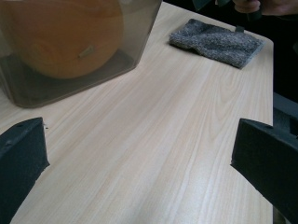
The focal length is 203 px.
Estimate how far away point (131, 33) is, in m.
0.253
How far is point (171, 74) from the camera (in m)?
0.323
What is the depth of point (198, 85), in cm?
31.2
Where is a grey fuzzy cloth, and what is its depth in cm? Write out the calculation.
Position in the image: (216, 42)
Edge pixels: (177, 29), (253, 54)
Size in pixels = √((253 − 177)² + (54 − 29)²) = 80 px
Actual size ≈ 15.1 cm
Distance = focal length × actual size ÷ size in pixels = 203 × 15.1 ÷ 80 = 38.3 cm
